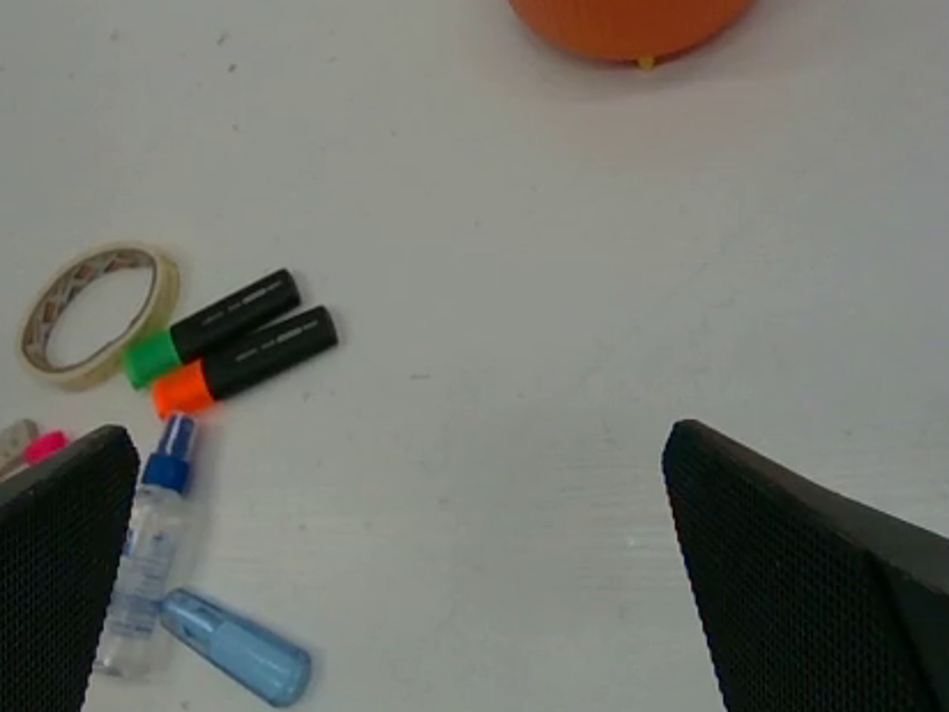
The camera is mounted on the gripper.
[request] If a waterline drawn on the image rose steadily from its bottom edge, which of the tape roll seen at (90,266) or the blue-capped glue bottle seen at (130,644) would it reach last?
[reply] The tape roll
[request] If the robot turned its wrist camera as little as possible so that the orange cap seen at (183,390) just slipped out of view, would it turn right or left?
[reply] Right
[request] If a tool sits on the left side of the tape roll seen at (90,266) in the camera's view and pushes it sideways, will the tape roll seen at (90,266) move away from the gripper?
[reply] No
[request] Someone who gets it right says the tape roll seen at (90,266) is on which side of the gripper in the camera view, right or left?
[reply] Left
